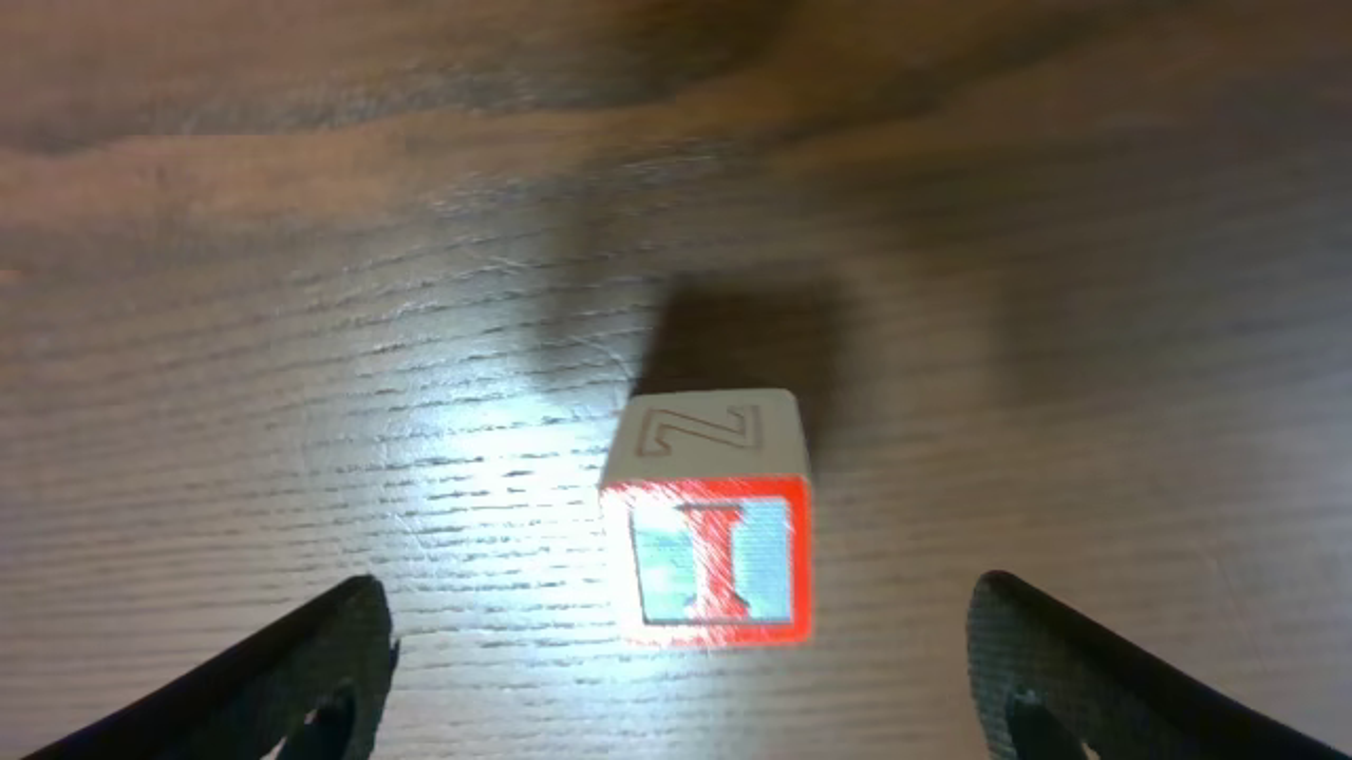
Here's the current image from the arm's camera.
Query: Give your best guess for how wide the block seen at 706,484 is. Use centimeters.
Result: 2.9 cm
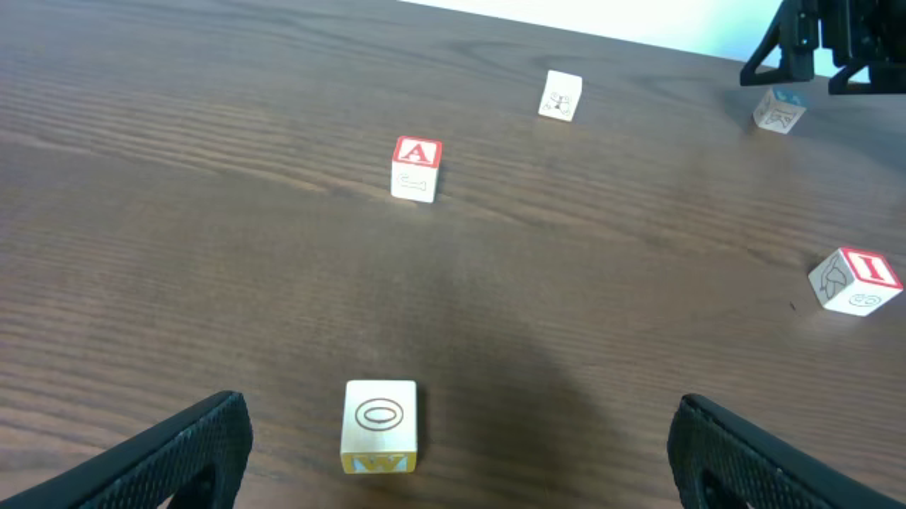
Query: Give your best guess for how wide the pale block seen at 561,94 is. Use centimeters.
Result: 3.0 cm
